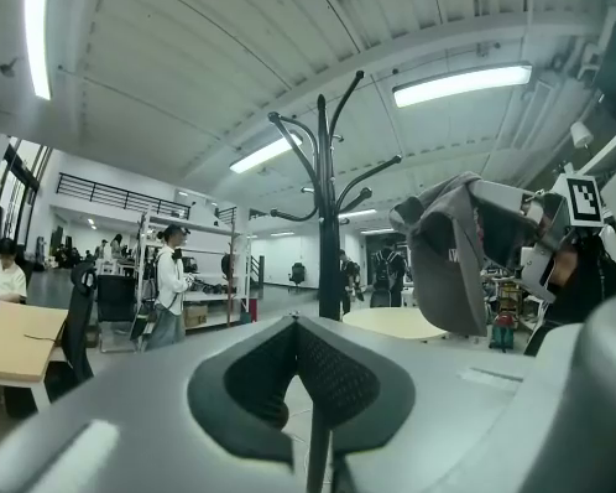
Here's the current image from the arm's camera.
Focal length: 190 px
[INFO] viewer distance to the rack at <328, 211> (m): 0.42
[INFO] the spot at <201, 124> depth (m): 1.80
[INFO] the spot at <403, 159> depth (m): 2.69
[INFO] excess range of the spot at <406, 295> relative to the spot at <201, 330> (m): 0.45
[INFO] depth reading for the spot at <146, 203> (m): 5.19
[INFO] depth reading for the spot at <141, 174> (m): 2.35
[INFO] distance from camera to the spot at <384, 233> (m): 5.05
